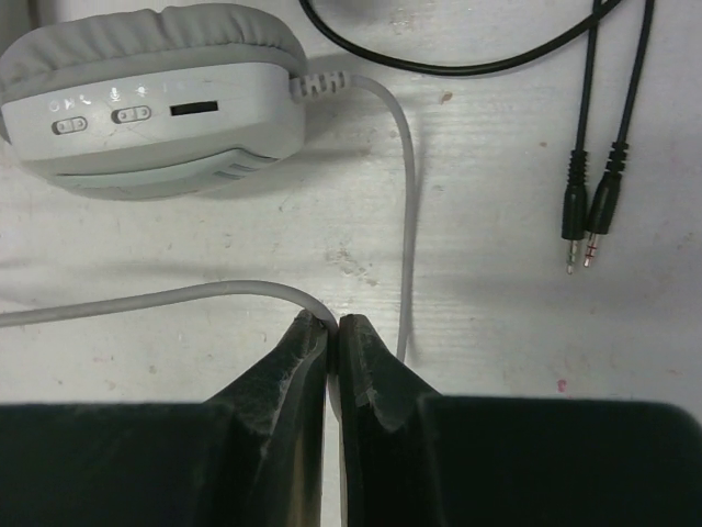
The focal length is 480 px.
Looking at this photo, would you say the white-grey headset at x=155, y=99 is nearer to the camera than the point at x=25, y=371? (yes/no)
yes
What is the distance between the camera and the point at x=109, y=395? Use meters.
approximately 0.296 m
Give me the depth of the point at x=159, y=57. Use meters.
approximately 0.141 m
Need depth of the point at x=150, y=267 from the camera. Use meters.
approximately 0.263 m
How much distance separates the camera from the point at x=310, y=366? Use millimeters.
approximately 96 mm
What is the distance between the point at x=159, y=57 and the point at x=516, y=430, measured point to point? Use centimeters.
approximately 14.7 cm
